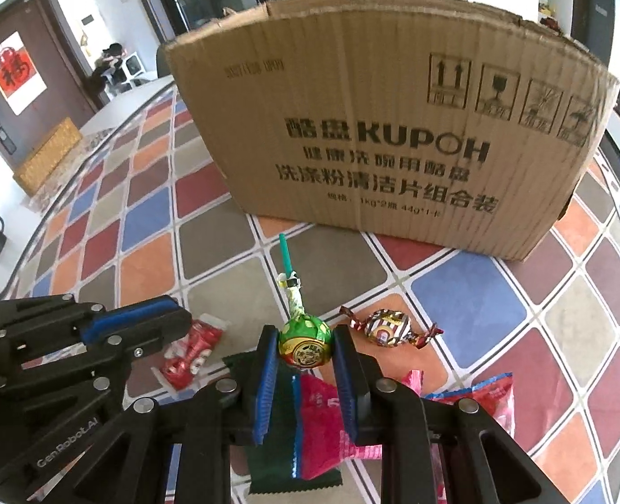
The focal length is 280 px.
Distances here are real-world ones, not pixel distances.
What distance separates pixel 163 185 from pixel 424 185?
284 millimetres

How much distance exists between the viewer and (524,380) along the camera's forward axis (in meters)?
0.120

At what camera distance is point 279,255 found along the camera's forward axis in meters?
0.204

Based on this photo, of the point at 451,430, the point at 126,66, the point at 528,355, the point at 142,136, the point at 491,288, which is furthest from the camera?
the point at 126,66

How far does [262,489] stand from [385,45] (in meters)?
0.220

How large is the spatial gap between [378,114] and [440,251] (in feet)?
0.363

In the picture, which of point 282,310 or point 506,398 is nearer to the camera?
point 506,398

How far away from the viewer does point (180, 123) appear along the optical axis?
1.264ft

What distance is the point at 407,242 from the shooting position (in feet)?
0.620

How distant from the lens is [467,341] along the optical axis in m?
0.144

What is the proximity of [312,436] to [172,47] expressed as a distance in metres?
0.212

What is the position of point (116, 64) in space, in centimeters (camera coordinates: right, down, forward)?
(-136.2, -135.0, 126.9)

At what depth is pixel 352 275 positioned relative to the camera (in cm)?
18.4

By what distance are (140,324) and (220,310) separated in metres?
0.079

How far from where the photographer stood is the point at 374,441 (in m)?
0.065

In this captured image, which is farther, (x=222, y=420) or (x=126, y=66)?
(x=126, y=66)

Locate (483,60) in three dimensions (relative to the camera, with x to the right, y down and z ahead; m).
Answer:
(0.065, -0.072, 0.070)

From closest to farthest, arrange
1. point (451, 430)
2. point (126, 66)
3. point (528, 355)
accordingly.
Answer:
1. point (451, 430)
2. point (528, 355)
3. point (126, 66)

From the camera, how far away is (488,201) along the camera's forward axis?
0.418 feet

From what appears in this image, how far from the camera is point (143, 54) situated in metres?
1.354

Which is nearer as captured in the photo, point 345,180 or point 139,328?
point 139,328

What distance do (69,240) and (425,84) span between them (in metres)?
0.442

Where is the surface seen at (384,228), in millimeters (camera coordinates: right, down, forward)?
(50, -16, 182)
